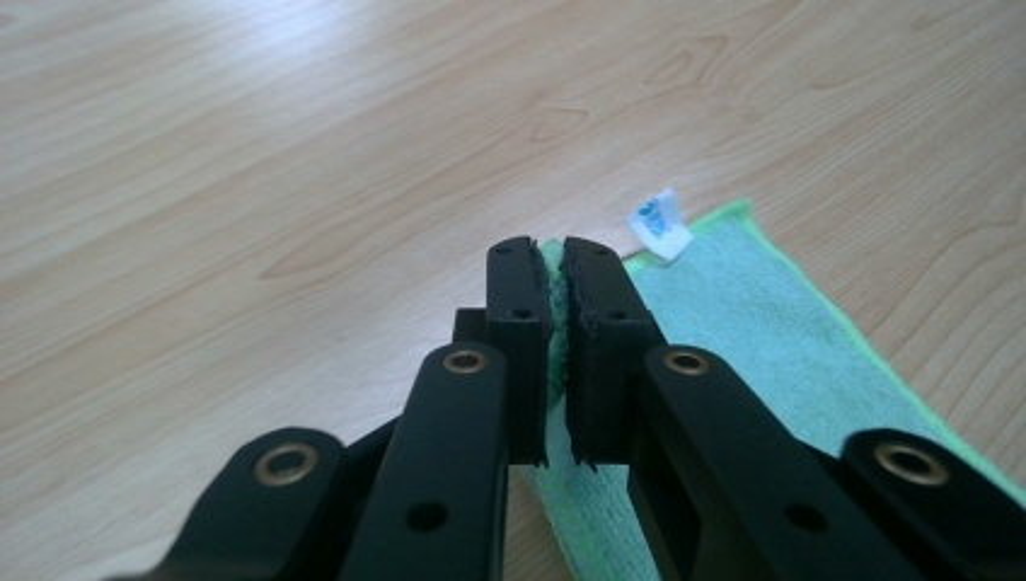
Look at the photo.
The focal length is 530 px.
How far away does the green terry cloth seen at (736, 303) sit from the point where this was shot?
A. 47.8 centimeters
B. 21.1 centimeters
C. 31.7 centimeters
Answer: B
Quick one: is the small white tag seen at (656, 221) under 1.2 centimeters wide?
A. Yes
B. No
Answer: B
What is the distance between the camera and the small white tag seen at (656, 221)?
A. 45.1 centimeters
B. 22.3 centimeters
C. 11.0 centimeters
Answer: B
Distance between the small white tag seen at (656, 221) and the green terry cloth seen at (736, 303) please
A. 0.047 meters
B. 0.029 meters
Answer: A
